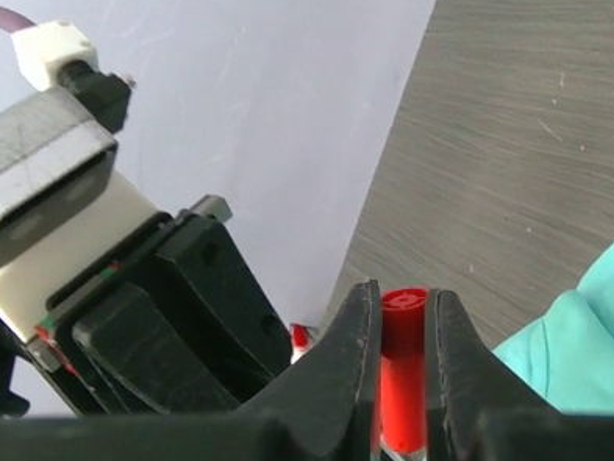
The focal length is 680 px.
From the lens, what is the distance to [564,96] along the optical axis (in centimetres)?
48.7

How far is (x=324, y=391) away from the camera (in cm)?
8.8

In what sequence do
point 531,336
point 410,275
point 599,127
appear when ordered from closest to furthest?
point 531,336, point 599,127, point 410,275

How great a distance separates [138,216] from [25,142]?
0.055m

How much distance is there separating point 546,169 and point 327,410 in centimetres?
44.8

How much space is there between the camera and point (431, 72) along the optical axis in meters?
0.674

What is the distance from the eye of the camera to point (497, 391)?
0.279ft

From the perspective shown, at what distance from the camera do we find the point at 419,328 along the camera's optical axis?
0.132 m

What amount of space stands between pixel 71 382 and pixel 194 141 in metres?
0.514

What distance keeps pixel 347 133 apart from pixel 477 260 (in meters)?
0.286

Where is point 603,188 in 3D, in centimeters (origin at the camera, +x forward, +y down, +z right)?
(43.2, -2.9, 20.1)

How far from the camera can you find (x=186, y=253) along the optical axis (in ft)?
0.730

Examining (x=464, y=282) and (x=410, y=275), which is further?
(x=410, y=275)

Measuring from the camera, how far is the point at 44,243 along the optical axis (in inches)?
8.63

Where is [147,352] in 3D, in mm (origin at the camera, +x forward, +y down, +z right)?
(213, 37, -46)

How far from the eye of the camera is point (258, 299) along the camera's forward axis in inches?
9.24

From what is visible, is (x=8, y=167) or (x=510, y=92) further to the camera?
(x=510, y=92)

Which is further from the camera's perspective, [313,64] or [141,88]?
[313,64]

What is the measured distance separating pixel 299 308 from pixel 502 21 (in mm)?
409

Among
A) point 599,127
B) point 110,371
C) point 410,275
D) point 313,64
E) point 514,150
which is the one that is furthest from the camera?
point 313,64

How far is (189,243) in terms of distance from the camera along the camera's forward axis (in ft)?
0.735

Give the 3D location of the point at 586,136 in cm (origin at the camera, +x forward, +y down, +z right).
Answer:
(45.7, -6.7, 19.9)

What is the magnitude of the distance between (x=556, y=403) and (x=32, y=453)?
389 mm
